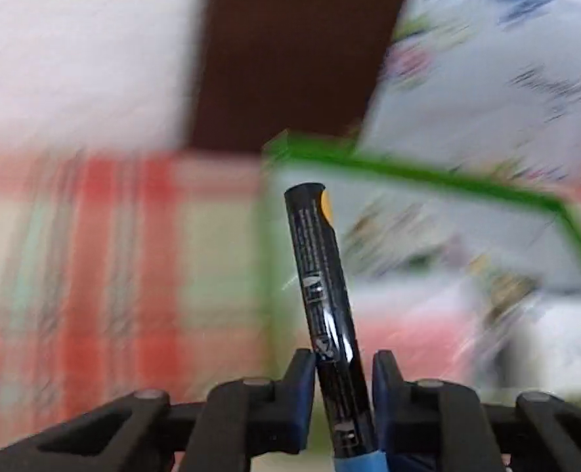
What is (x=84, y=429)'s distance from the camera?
83 mm

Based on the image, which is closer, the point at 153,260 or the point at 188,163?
the point at 153,260

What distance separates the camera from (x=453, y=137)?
0.509 m

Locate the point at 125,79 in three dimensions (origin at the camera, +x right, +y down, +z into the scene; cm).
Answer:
(-14.7, -13.7, 40.0)

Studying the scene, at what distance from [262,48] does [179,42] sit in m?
0.072

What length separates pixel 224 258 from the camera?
34.5cm

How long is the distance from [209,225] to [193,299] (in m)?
0.075

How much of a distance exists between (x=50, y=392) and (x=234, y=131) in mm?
288

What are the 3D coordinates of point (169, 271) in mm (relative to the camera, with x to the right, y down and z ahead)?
(-82, 23, 324)

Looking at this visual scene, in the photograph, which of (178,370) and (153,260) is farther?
(153,260)

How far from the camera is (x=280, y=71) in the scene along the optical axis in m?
0.414

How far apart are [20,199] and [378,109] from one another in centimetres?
33.2

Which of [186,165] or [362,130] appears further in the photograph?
[362,130]

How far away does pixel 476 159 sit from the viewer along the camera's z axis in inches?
21.29

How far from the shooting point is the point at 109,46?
374 millimetres

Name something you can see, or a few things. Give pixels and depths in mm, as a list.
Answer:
- black marker [323, 297]: 146 mm
- plaid cloth [27, 271]: 291 mm
- floral sheet [513, 61]: 454 mm
- green box [424, 192]: 384 mm

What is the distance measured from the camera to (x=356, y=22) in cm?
39.5

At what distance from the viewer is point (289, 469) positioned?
0.238 m
